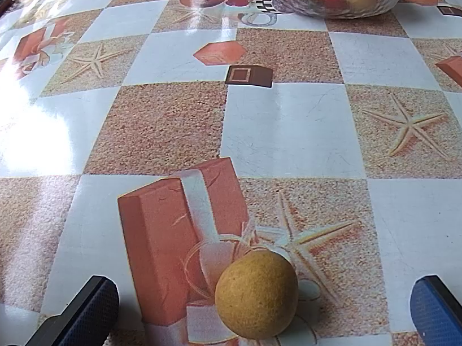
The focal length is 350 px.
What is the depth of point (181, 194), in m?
0.140
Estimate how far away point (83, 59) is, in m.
0.211
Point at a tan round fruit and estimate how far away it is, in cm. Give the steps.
Location: (257, 289)
Endpoints: (215, 294), (297, 294)
Span in the image = 297 − 215 = 82 px
Physical span ≈ 2.4 cm
Distance = focal length × physical span / span in the image = 350 × 2.4 / 82 = 10.2 cm
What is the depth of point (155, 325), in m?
0.107
